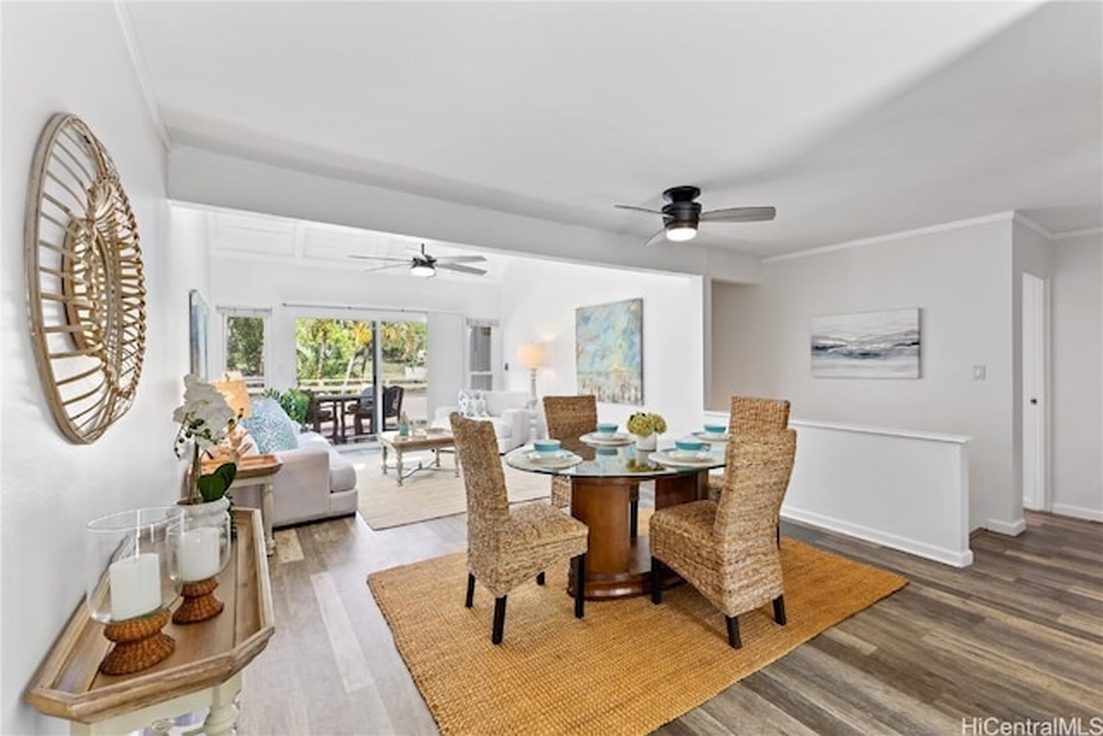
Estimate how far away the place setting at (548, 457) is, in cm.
288.9
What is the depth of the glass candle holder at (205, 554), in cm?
119.0
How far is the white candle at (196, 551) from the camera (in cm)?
118.5
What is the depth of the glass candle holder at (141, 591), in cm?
100.4
